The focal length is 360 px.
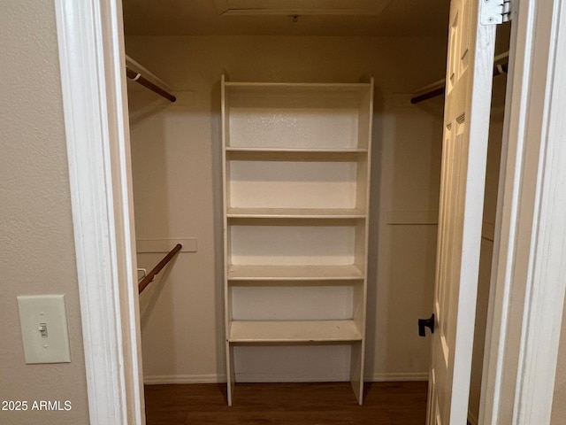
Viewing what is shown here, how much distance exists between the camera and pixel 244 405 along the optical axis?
240 centimetres

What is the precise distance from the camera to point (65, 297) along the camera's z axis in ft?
2.19

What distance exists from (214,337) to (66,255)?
2113mm

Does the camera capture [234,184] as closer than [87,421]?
No

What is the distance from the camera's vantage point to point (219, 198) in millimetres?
2457

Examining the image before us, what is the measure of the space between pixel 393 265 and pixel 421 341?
609 mm

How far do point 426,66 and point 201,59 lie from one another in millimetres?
1483

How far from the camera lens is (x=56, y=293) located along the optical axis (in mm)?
667

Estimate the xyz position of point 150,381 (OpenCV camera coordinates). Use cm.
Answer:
(-97, 123, 262)

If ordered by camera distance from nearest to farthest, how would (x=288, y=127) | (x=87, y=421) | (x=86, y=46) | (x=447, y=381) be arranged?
(x=86, y=46) < (x=87, y=421) < (x=447, y=381) < (x=288, y=127)

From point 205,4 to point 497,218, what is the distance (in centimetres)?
171

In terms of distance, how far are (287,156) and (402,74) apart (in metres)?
0.93

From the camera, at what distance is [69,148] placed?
62 centimetres

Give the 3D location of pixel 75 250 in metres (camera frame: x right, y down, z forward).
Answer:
(-0.38, 0.07, 0.65)

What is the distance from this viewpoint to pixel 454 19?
112 cm

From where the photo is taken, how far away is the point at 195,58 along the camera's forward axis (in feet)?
7.64

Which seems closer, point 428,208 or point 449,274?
point 449,274

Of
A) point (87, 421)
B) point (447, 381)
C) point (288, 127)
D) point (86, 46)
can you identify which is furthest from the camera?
point (288, 127)

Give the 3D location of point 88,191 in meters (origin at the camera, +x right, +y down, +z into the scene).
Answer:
(-0.34, -0.04, 0.63)

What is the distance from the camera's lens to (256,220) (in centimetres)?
248

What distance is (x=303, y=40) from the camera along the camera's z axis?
232 centimetres

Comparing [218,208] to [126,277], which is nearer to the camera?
[126,277]

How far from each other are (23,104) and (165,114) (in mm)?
1830
